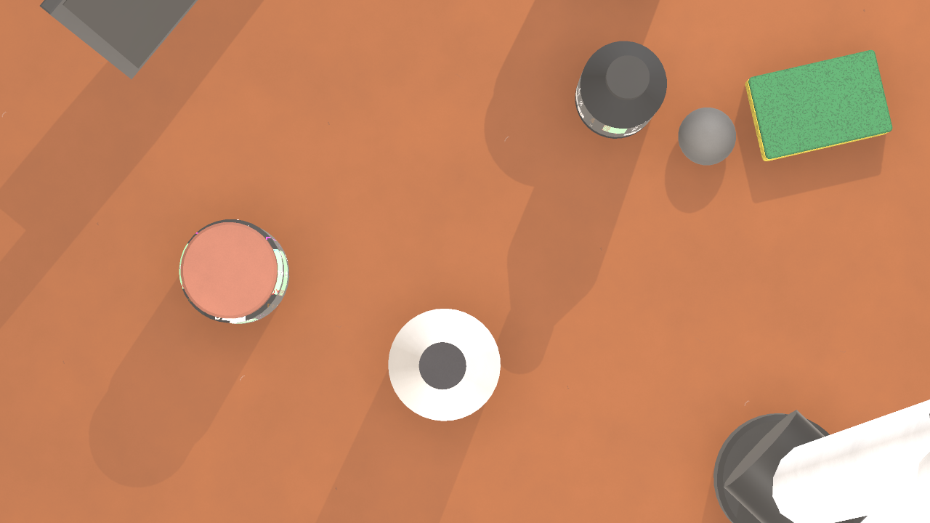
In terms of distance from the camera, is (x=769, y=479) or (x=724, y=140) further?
(x=724, y=140)

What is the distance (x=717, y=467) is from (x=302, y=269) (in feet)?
1.120

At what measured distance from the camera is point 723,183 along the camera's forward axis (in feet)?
6.455

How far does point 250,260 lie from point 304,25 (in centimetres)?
20.5

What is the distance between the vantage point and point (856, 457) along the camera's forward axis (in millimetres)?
1565

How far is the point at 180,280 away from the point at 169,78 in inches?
6.75

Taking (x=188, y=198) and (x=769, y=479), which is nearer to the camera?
(x=769, y=479)

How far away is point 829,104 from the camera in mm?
1940

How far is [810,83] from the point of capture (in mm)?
1940

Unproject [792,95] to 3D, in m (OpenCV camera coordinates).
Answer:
(0.242, -0.123, 1.940)

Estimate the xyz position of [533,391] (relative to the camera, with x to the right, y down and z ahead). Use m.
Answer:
(0.051, 0.097, 1.962)

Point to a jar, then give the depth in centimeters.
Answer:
(234, 272), 187.2 centimeters

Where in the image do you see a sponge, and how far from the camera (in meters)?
[818,105], 1.940 meters

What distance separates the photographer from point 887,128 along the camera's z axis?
1.939m

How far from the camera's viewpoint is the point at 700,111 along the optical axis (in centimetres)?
193.7

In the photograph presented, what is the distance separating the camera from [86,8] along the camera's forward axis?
1.568m

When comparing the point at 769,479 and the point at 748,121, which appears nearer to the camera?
the point at 769,479

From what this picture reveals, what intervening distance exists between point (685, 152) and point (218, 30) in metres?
0.361

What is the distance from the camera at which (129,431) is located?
1962mm
